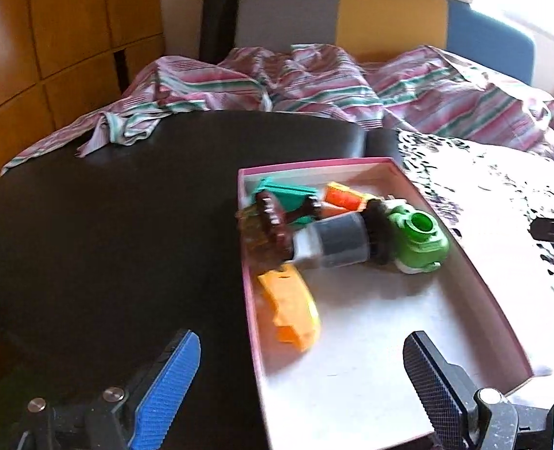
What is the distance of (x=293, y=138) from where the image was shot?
0.487 m

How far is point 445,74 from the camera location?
2.155 feet

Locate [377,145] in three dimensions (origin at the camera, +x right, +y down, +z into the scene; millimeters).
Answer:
(164, -134, 464)

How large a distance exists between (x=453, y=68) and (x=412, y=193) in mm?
641

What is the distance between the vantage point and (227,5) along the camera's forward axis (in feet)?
3.101

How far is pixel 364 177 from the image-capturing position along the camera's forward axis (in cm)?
36.3

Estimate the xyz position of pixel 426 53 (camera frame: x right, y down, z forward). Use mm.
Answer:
(433, -534, 712)

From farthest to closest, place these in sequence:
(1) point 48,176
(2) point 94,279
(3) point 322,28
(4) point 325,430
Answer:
(3) point 322,28, (1) point 48,176, (2) point 94,279, (4) point 325,430

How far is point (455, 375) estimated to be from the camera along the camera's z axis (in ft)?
0.230

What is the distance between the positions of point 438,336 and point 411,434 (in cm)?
8.5

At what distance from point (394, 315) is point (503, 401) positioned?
17.2 cm

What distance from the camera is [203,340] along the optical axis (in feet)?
0.728

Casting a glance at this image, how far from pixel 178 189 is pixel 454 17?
1061 millimetres

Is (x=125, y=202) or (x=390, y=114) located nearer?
(x=125, y=202)

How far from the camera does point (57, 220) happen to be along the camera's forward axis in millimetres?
357

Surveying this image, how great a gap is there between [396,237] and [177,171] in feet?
1.054

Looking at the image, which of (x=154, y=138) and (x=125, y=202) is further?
(x=154, y=138)

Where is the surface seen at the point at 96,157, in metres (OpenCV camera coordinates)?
(-0.355, -0.139, 0.500)

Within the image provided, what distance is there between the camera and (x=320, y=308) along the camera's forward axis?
0.231m

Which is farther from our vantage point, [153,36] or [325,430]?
[153,36]

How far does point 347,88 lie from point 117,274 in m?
0.648

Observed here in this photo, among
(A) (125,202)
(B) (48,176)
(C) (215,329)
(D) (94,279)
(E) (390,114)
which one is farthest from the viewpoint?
(E) (390,114)

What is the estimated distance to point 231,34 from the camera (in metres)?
1.000
